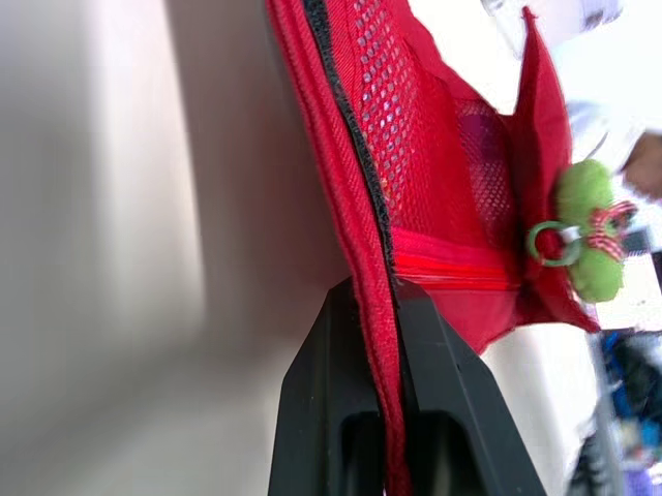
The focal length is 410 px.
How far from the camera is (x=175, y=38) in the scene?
9.7 centimetres

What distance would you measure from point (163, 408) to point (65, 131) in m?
0.055

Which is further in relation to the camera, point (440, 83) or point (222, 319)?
point (440, 83)

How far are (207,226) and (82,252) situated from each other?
2.6cm

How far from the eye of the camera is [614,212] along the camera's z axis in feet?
0.601

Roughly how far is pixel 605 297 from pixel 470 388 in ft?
0.524

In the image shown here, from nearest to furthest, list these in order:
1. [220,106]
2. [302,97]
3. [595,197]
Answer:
[302,97] → [220,106] → [595,197]

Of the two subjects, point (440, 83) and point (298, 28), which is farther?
point (440, 83)

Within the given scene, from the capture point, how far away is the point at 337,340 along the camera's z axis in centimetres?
6.5

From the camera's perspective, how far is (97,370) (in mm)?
70

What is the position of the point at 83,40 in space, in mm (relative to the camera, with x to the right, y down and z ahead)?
(-50, -42, 80)

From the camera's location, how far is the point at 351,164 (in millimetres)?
67

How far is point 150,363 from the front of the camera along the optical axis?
7.6 centimetres

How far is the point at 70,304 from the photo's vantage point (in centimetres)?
6.9

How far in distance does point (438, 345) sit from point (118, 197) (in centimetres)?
6.6

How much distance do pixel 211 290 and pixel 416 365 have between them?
0.048m

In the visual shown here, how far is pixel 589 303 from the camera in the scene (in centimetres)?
18.8

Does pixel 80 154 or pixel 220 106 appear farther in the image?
pixel 220 106

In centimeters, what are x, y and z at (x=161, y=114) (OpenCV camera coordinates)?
(-3.8, -3.0, 9.0)

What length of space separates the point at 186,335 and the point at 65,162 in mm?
39

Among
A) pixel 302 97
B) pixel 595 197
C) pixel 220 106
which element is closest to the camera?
pixel 302 97

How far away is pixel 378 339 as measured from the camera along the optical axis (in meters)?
0.062

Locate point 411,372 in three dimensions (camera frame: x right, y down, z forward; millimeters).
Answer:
(12, 18, 61)
